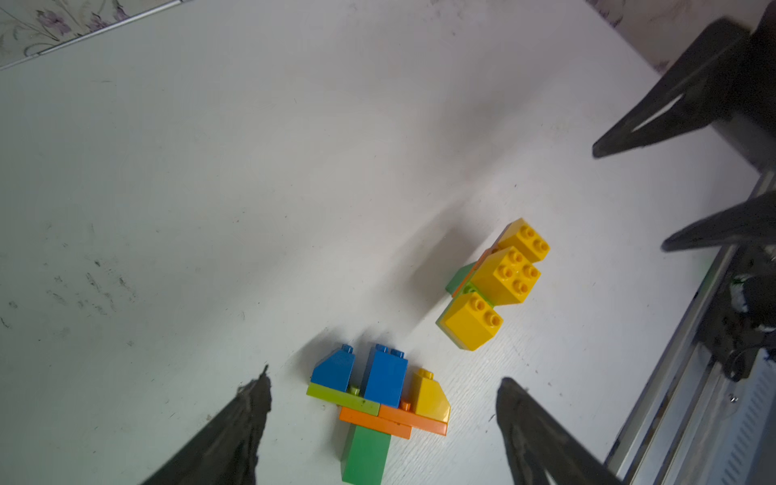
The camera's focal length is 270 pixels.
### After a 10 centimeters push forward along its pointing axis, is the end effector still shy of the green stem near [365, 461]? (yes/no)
no

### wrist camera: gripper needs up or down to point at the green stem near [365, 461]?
For the fingers to point right at the green stem near [365, 461], the wrist-cam view says move down.

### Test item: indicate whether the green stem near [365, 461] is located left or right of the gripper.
In the photo, the green stem near [365, 461] is found to the left of the gripper.

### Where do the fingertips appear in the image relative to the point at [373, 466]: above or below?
In the image, the fingertips are above the point at [373, 466].

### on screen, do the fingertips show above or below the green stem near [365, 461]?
In the shot, the fingertips are above the green stem near [365, 461].

